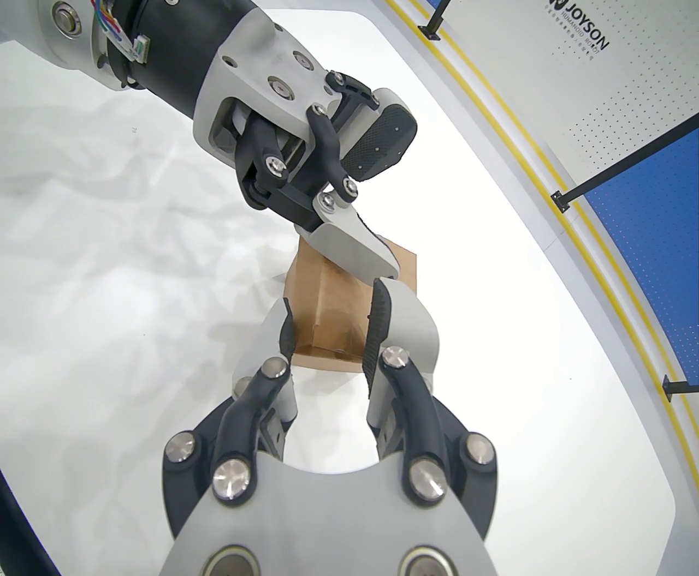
* **camera-to-carton at pixel <333, 321> distance:** 5.1 inches
* **Euclidean the carton at pixel <333, 321>–pixel <542, 466>:** 13.3 inches
* **depth to pixel <256, 73>:** 4.0 inches
* **3D distance between pixel <256, 73> and pixel <609, 454>:** 22.1 inches
* **camera-to-pixel <207, 352> distance:** 8.1 inches
* **pixel <542, 466> z-depth:** 11.3 inches
* **pixel <566, 393> depth estimate:** 13.1 inches
* **camera-to-pixel <615, 414> distance:** 14.1 inches
